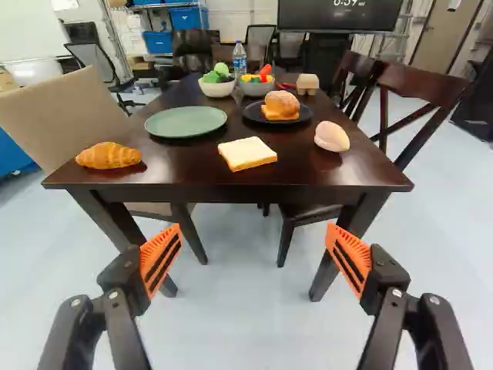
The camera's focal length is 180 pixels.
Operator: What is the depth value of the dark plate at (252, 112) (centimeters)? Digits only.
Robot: 67.2
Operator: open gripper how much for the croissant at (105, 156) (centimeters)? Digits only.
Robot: 6.0
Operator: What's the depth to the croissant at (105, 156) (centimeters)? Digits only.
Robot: 39.8
